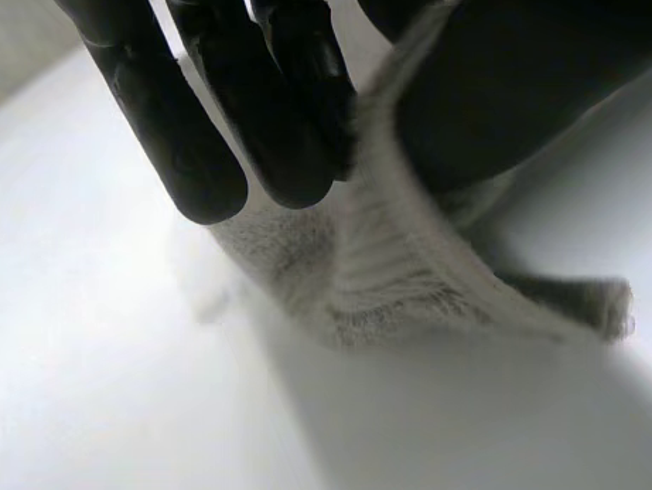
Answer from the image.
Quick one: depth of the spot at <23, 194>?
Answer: 50.2 cm.
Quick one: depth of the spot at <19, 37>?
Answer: 65.1 cm.
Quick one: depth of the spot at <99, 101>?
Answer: 54.9 cm.
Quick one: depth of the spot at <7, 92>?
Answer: 67.7 cm.
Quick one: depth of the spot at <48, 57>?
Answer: 67.3 cm.
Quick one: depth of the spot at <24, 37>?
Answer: 65.4 cm.
